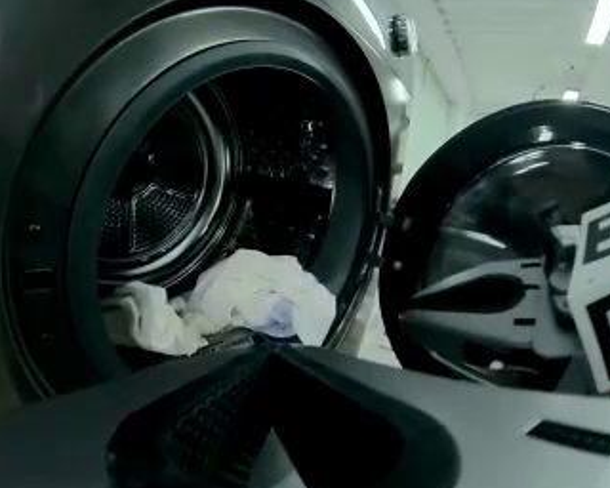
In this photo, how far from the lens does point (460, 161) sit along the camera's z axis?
0.361 m

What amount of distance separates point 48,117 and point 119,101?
0.041 m

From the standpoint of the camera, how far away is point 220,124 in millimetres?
659

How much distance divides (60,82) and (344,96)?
0.281 m

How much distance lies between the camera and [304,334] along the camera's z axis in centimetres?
35.6

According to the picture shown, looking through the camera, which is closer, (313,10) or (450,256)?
(313,10)

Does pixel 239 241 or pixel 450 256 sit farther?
pixel 239 241

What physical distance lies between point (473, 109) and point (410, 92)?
19.943ft

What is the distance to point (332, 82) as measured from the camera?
28.1 cm

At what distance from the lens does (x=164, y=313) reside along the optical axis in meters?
0.259

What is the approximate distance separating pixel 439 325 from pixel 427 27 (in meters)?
3.597

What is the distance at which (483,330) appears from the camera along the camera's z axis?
0.562ft

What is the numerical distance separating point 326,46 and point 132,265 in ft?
2.026

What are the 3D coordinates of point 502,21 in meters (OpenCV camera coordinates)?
(2.276, -2.314, 2.336)

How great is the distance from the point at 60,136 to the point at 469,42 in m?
4.430

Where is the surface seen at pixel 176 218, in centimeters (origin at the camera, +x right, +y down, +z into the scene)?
(-32.2, -6.0, 67.8)

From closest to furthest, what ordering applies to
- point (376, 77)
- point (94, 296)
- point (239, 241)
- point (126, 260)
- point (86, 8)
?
point (86, 8) → point (94, 296) → point (376, 77) → point (126, 260) → point (239, 241)

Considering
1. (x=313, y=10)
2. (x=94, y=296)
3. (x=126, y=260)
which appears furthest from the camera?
(x=126, y=260)

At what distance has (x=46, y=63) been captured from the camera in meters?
0.089

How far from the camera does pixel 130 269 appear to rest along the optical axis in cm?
60.7

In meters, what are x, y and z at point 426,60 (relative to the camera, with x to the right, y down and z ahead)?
(1.601, -2.254, 3.107)

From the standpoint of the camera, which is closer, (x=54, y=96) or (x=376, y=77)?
(x=54, y=96)

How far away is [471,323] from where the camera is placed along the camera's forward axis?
0.179m
